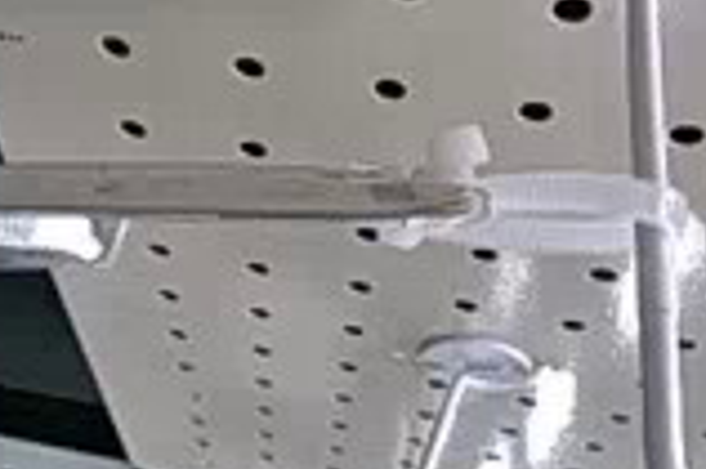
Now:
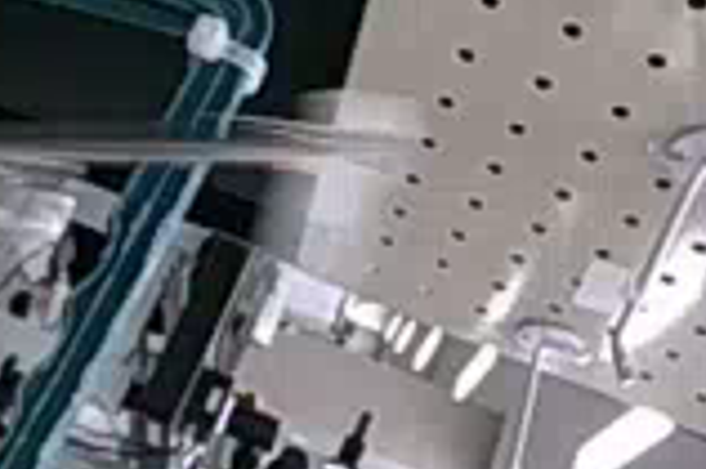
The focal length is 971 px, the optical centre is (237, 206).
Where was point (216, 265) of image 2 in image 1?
hidden
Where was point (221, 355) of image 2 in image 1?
hidden
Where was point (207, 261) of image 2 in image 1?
hidden
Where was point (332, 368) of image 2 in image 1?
hidden
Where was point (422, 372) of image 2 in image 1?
hidden
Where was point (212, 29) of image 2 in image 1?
out of view
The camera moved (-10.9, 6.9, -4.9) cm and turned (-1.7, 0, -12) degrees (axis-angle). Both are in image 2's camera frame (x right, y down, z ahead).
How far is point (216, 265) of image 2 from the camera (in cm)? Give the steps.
In image 1: hidden, so can't triangulate
Depth ≈ 253.4 cm
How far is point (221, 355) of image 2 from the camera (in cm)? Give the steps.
In image 1: hidden, so can't triangulate
Depth ≈ 245.6 cm
